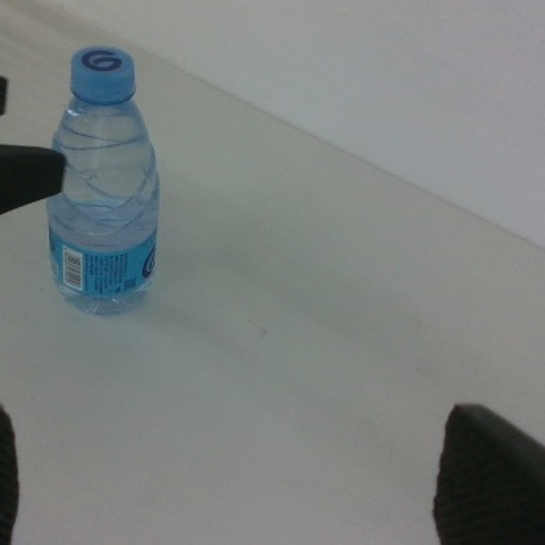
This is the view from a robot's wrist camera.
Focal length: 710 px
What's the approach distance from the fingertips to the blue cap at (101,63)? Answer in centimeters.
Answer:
around 25.8 cm
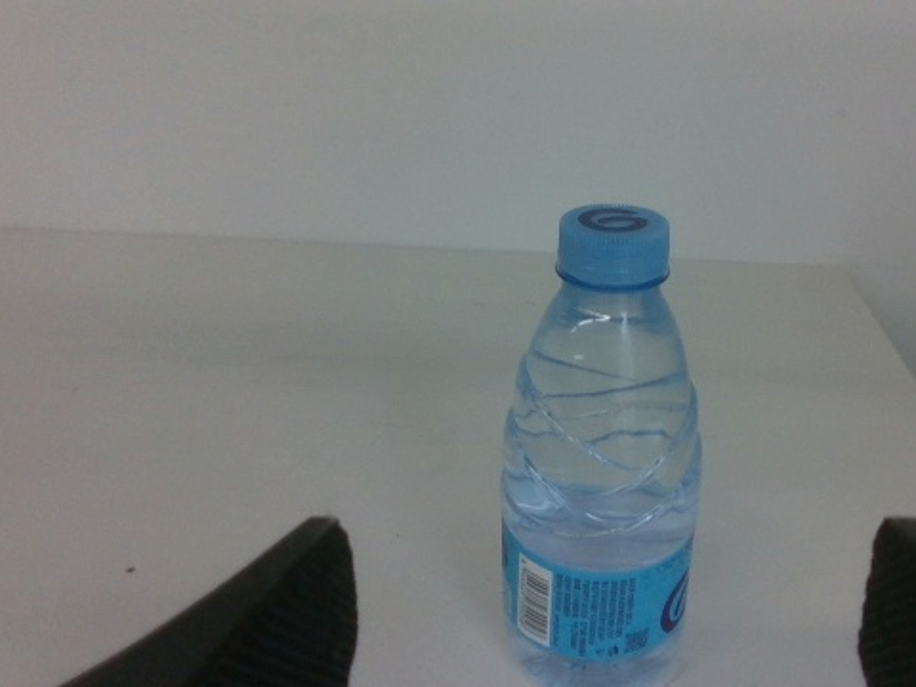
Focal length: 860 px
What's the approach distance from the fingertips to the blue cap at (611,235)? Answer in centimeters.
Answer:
around 12.6 cm
